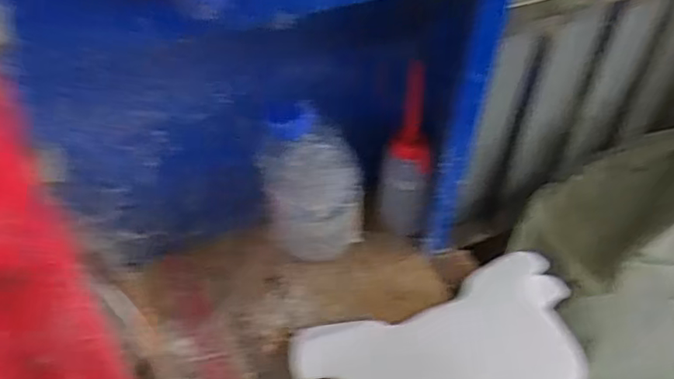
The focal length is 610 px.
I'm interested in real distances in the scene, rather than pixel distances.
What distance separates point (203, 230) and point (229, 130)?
0.359ft

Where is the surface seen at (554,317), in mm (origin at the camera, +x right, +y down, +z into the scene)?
(200, 117, 561)

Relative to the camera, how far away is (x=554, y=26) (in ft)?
2.225

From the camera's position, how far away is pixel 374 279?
59.0 centimetres

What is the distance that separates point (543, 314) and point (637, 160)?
13.55 inches

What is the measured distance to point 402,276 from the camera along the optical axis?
1.930 ft

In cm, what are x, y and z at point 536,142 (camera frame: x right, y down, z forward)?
(26.6, -6.3, 81.5)

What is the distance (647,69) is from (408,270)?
1.591 feet

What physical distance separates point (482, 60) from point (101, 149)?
309 millimetres

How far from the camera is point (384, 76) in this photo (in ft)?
1.779

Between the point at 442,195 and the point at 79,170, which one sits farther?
the point at 442,195

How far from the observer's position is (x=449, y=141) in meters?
0.513

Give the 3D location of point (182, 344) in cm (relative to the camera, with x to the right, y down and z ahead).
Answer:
(-13.5, 13.5, 53.4)

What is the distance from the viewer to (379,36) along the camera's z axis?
0.526 m

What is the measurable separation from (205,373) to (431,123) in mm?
294

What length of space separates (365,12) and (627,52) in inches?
17.41

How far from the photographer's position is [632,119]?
874mm

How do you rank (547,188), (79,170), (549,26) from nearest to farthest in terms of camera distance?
(79,170) → (549,26) → (547,188)

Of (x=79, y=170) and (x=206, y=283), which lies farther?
(x=206, y=283)

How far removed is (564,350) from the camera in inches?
21.26

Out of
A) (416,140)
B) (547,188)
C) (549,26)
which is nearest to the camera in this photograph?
(416,140)

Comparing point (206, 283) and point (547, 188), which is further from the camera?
point (547, 188)

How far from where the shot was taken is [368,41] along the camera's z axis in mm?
527
